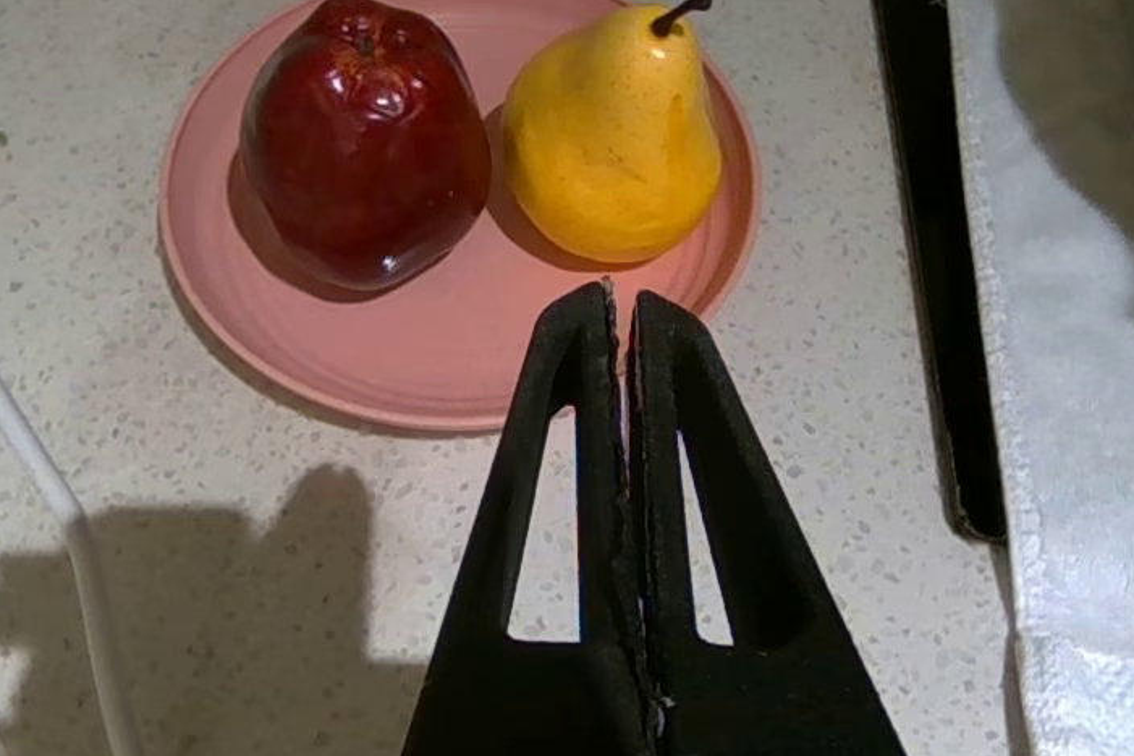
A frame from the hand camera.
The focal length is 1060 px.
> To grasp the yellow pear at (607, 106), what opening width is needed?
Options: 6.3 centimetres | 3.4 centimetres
6.3 centimetres
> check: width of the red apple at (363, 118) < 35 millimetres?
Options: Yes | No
No
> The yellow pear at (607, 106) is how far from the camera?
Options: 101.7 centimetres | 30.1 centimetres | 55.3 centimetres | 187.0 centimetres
30.1 centimetres
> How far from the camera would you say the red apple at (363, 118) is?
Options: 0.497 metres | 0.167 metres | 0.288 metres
0.288 metres
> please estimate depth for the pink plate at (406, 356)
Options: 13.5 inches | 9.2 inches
13.5 inches
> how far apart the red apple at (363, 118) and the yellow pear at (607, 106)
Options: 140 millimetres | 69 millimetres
69 millimetres
